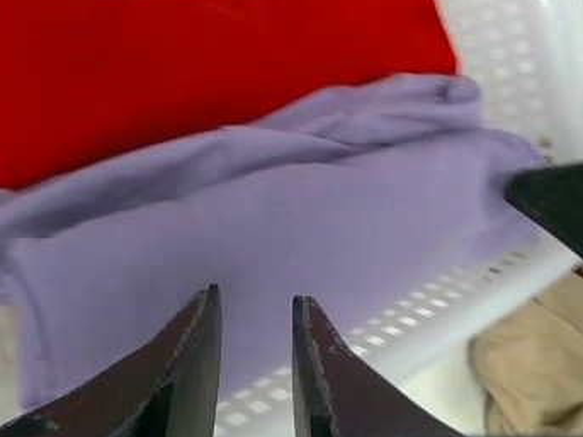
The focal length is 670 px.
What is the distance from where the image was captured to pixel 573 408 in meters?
0.470

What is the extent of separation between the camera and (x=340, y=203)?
266mm

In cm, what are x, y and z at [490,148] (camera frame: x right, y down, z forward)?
(9.0, -3.1, 30.1)

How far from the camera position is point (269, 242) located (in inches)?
9.89

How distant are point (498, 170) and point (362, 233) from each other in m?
0.079

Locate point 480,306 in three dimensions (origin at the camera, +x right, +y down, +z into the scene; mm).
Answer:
(87, 41, 307)

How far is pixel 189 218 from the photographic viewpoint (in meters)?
0.240

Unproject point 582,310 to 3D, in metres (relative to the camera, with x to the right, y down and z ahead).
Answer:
(0.188, 0.060, 0.431)

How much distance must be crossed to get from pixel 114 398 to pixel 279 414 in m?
0.175

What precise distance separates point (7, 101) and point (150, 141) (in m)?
0.055

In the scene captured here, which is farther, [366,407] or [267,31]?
[267,31]

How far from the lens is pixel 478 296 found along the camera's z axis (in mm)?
312

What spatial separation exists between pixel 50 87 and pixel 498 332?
1.063 feet

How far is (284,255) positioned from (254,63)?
3.51 inches

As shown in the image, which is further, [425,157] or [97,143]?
[425,157]

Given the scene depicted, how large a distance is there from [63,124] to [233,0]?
0.335 ft

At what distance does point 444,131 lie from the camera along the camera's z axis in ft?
0.996

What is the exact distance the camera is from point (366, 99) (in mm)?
312

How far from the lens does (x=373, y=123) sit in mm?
300

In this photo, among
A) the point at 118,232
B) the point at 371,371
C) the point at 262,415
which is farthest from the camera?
the point at 262,415

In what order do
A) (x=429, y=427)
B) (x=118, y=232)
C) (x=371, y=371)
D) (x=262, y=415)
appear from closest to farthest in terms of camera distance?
1. (x=429, y=427)
2. (x=371, y=371)
3. (x=118, y=232)
4. (x=262, y=415)

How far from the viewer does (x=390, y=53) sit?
33.5 centimetres
